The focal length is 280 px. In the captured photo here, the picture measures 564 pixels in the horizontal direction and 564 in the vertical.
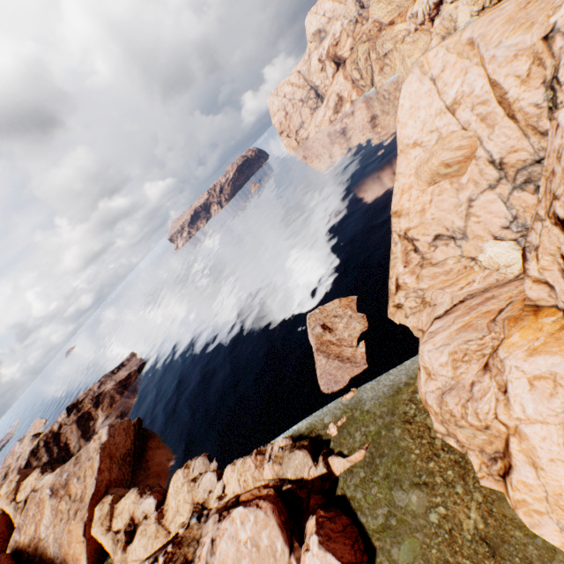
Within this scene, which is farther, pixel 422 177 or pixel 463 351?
pixel 422 177

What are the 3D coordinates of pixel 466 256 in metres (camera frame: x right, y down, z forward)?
(17.76, -2.50, 27.12)

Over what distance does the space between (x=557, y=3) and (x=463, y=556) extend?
94.4 ft

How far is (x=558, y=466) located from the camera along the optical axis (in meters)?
12.1

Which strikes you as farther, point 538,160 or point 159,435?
point 159,435

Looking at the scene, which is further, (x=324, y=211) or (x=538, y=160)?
(x=324, y=211)

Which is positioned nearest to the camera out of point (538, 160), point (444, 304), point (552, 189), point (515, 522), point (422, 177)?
point (552, 189)

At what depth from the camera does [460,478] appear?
17453 millimetres

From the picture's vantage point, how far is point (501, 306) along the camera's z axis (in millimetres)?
18812

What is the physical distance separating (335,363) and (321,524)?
1623 centimetres

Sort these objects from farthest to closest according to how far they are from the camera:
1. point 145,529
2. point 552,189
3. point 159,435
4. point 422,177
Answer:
1. point 159,435
2. point 145,529
3. point 422,177
4. point 552,189

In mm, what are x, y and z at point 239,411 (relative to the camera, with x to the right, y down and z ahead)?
(-6356, 19200, 41938)

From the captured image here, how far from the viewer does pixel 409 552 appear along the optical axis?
1639 centimetres

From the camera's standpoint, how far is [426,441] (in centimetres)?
2066

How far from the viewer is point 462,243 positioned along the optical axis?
88.9 ft

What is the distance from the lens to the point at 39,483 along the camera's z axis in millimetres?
63406

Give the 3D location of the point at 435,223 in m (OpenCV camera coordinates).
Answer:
(15.86, -6.04, 29.08)

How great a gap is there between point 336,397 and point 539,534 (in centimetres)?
1945

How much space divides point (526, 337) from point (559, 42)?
14944 millimetres

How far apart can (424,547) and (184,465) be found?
110ft

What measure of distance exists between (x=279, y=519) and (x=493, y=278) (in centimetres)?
2455

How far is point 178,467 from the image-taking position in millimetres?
43062

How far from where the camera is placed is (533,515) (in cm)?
1363
